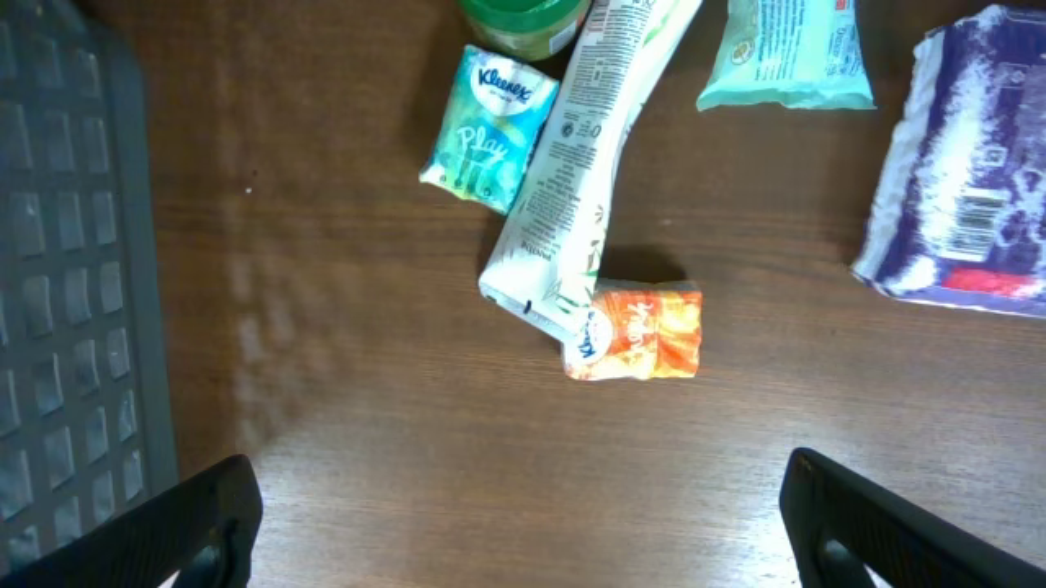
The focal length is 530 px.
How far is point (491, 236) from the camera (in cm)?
31.4
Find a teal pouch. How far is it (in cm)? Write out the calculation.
Position in the image: (790, 62)
Edge pixels: (717, 55), (859, 54)
Size in the image = √((859 − 717)² + (55 − 54)²) = 142 px
Physical size ≈ 6.3 cm
Distance = focal length × physical size / size in the image = 530 × 6.3 / 142 = 23.5 cm
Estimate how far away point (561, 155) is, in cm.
26.9
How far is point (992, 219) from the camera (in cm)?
24.6
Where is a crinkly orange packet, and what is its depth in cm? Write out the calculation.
Position in the image: (638, 342)
Edge pixels: (633, 283), (633, 378)
Size in the image = 378 − 283 = 95 px
Physical size ≈ 5.4 cm
Distance = focal length × physical size / size in the image = 530 × 5.4 / 95 = 30.1 cm
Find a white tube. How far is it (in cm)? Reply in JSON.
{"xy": [543, 267], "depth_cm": 27.8}
